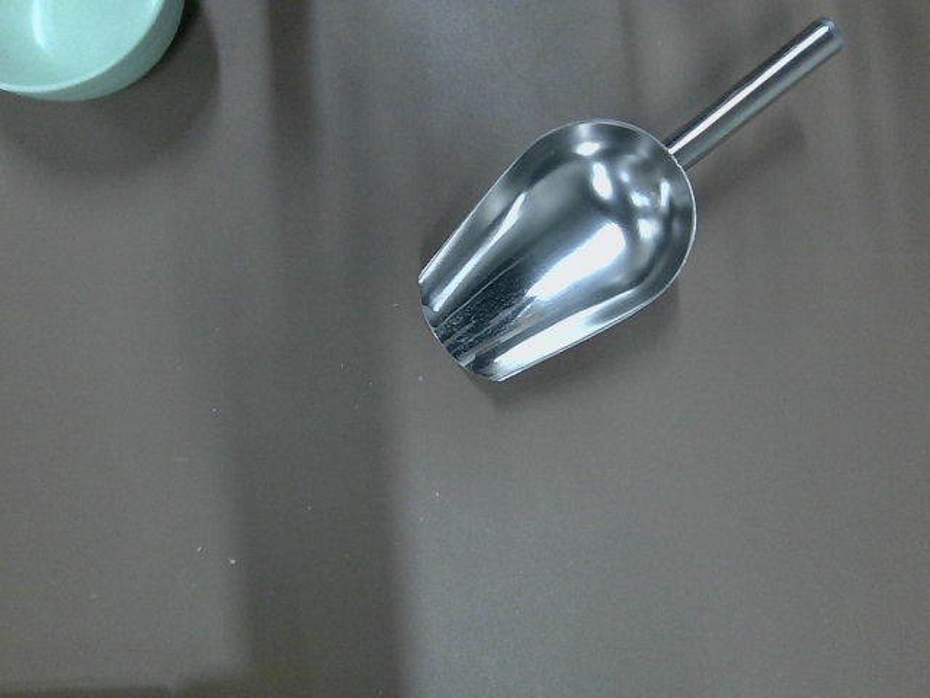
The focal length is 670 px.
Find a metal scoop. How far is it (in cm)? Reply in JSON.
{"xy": [579, 236], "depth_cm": 34.6}
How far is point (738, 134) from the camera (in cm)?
36.8
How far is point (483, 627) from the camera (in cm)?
36.5
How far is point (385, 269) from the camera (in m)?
0.371
